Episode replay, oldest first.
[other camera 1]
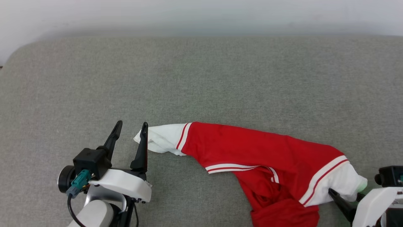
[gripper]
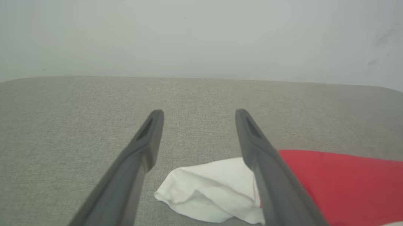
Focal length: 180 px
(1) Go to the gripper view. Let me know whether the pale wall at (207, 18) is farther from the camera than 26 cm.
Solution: yes
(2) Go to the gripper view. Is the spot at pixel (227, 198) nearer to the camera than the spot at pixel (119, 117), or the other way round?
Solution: spot at pixel (227, 198)
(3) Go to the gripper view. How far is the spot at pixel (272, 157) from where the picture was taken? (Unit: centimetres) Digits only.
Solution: 7.2
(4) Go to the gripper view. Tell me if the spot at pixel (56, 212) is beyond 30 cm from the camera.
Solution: no
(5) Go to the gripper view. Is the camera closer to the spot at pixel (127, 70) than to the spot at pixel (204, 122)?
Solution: no
